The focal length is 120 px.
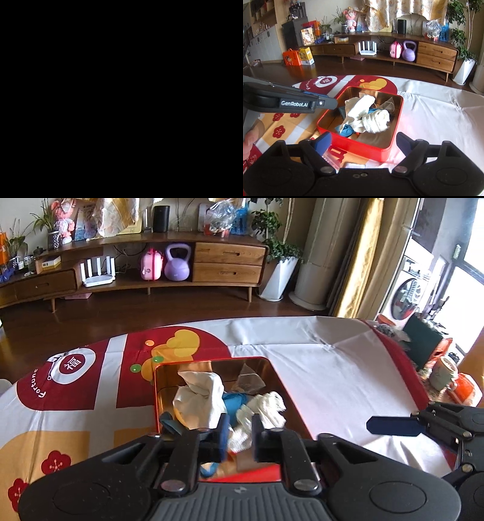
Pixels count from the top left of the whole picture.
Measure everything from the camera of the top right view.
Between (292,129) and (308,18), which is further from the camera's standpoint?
(308,18)

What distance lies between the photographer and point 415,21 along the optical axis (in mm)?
1390

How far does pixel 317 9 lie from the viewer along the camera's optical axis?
5.666ft

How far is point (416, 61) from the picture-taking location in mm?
1429

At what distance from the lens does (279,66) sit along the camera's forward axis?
2263 mm

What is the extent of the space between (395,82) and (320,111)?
1.048 feet

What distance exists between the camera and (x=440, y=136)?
290mm

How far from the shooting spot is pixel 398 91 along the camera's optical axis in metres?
0.465

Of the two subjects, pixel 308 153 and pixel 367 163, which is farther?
pixel 367 163

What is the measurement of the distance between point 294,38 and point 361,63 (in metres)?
1.392

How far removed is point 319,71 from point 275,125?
5.031 ft

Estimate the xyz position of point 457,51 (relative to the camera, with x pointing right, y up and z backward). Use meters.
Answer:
(1.096, 0.558, -1.083)

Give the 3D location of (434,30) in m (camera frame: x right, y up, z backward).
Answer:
(0.841, 0.830, -1.165)

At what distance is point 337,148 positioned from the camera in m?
0.287

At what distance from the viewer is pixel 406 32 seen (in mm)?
1501

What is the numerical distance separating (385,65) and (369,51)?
1.051 feet

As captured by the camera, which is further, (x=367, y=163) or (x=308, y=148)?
(x=367, y=163)
